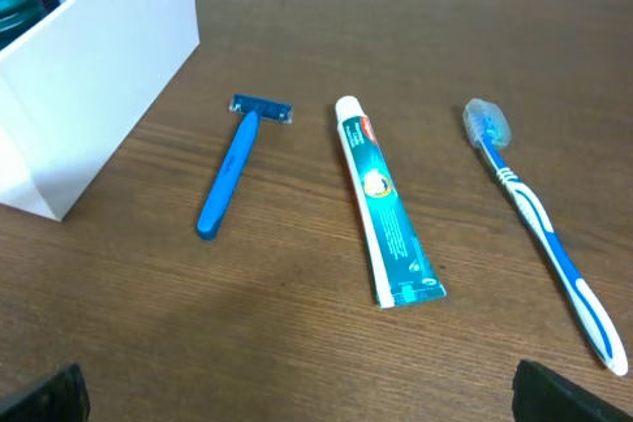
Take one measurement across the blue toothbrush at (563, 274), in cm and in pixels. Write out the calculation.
Actual size: about 19.0 cm
Edges: (471, 99), (615, 373)
Size in pixels = sqrt((615 - 471)^2 + (373 - 99)^2) = 310 px
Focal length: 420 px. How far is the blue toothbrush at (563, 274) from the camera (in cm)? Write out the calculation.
Depth = focal length * actual size / size in pixels = 420 * 19.0 / 310 = 25.7 cm
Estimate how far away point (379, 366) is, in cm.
20.0
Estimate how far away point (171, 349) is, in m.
0.198
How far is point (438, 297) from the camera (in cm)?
21.4
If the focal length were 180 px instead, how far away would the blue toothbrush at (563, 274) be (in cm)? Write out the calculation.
Depth = focal length * actual size / size in pixels = 180 * 19.0 / 310 = 11.0 cm
